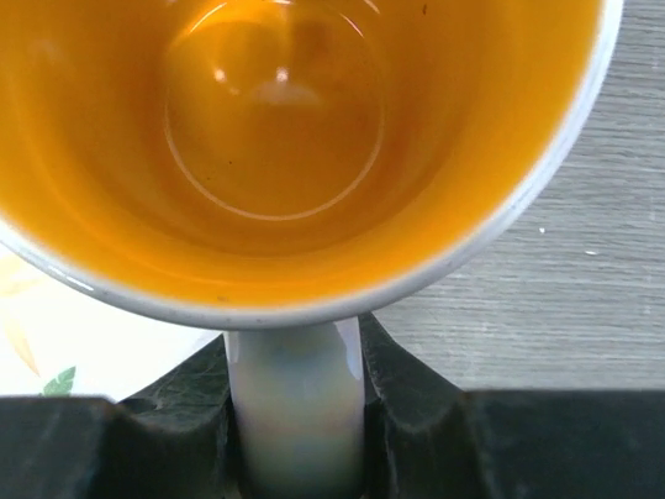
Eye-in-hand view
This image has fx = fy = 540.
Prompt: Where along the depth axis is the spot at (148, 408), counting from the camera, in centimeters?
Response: About 7.3 centimeters.

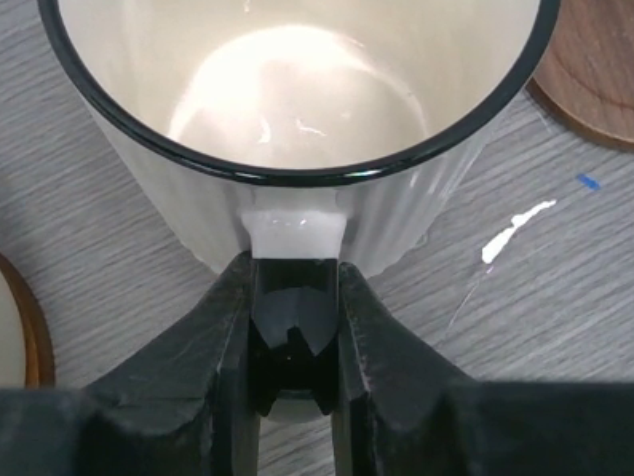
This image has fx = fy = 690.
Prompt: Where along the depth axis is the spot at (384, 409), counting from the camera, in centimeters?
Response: About 7.3 centimeters.

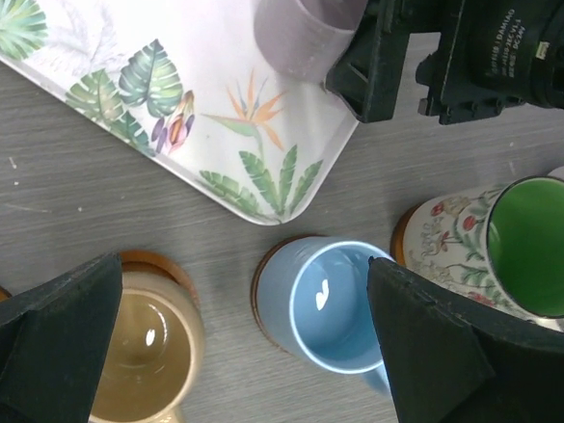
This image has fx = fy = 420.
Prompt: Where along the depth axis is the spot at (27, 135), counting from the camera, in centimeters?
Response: About 33.6 centimeters.

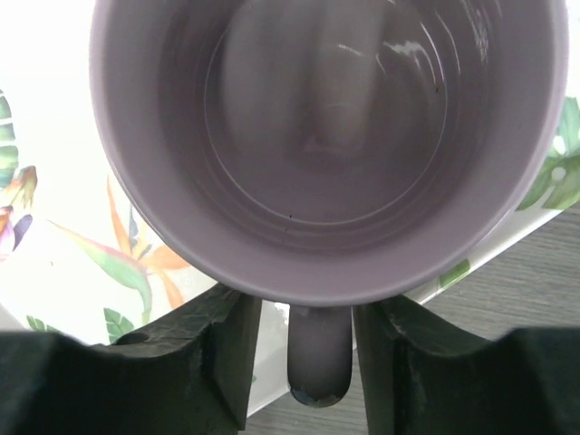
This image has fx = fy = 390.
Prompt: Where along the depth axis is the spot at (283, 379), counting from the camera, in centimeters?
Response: About 17.3 centimeters.

